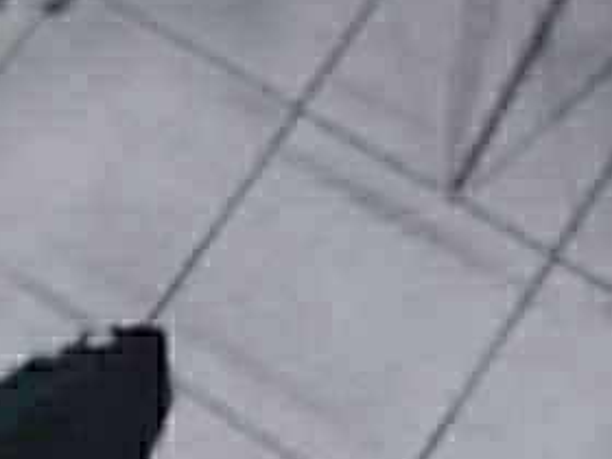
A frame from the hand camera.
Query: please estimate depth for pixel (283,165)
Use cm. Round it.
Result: Estimated at 122 cm.
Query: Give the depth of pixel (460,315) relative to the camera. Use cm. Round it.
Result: It's about 115 cm away.
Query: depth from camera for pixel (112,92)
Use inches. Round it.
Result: I'd estimate 50 in.
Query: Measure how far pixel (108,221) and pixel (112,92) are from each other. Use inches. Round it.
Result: Around 5 in, point to point.
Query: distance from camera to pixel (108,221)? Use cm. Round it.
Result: It's roughly 124 cm from the lens.
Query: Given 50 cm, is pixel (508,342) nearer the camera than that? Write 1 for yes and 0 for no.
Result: 0
